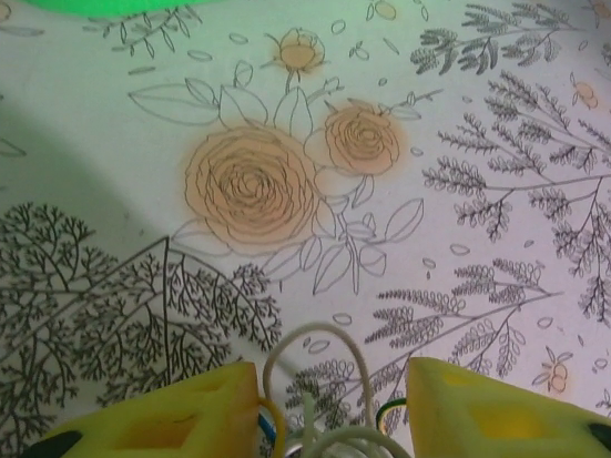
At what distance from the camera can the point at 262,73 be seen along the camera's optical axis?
0.143 m

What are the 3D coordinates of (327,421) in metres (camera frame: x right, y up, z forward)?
(0.006, -0.049, 0.109)

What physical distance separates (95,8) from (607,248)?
18.9 centimetres

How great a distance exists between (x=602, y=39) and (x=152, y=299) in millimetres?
240

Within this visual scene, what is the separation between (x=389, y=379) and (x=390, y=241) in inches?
1.61

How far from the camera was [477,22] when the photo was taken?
0.185 meters

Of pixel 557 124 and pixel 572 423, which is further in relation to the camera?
pixel 557 124

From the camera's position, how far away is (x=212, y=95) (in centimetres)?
13.5

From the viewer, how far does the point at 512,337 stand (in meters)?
0.132

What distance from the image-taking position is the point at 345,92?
0.150 meters

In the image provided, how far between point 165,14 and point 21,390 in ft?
0.379

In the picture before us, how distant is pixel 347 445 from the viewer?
103 mm

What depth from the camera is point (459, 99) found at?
0.538 ft

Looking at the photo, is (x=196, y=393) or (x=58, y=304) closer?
(x=196, y=393)

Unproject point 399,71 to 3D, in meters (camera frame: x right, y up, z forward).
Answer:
(0.036, 0.059, 0.161)

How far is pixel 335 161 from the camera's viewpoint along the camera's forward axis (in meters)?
0.138

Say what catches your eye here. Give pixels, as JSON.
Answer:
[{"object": "cables", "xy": [343, 446]}]

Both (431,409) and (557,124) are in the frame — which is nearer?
(431,409)
